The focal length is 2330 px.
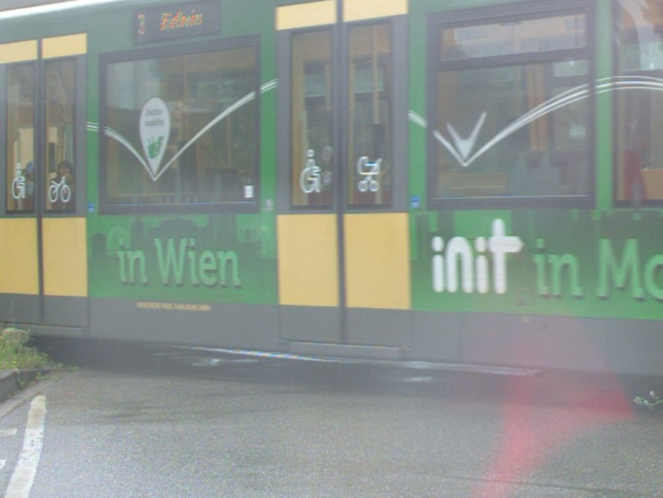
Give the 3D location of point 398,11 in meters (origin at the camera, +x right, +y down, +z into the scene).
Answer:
(0.44, -1.58, 15.52)

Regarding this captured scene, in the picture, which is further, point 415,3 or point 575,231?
point 415,3

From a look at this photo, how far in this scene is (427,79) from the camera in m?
15.2

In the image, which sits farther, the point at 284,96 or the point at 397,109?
the point at 284,96

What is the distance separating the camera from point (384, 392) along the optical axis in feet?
52.4

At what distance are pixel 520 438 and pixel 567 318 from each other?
1.18m

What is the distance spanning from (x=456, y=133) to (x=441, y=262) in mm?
841

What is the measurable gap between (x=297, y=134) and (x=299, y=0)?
981 millimetres

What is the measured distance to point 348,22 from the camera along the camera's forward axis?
15941mm

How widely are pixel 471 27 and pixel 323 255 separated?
7.18 feet

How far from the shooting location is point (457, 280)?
15.0 meters

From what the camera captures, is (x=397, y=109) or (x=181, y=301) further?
(x=181, y=301)

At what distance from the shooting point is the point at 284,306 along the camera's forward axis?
1668cm

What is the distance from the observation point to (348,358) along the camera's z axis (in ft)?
52.1

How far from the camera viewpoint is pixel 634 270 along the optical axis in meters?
13.5

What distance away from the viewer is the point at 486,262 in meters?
14.7

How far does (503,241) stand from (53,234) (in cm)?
589

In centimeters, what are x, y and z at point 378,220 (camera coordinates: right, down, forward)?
(32, -19, 1569)

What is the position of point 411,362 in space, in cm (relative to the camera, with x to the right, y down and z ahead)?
(53, 74, 1541)

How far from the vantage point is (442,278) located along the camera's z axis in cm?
1502

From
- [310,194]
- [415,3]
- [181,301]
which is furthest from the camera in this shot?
[181,301]

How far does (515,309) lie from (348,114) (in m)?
2.27

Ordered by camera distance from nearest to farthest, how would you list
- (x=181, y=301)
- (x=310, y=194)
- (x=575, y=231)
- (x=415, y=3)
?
(x=575, y=231) → (x=415, y=3) → (x=310, y=194) → (x=181, y=301)
